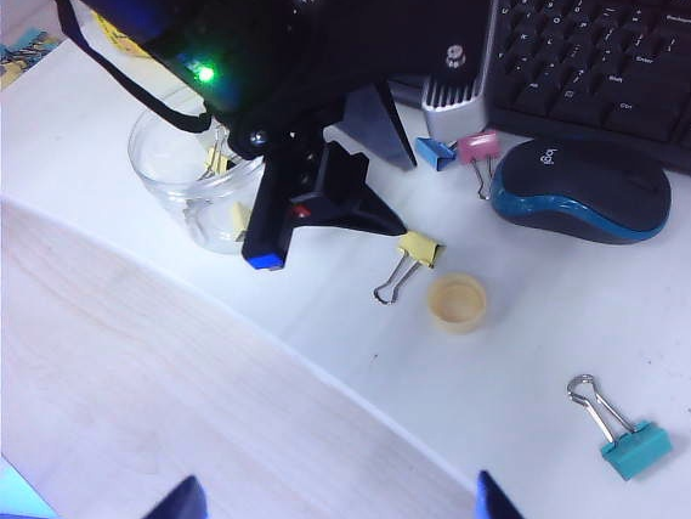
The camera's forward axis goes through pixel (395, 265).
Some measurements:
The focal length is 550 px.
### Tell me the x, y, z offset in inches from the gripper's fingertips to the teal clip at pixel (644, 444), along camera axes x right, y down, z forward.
[4.6, 1.6, 5.7]

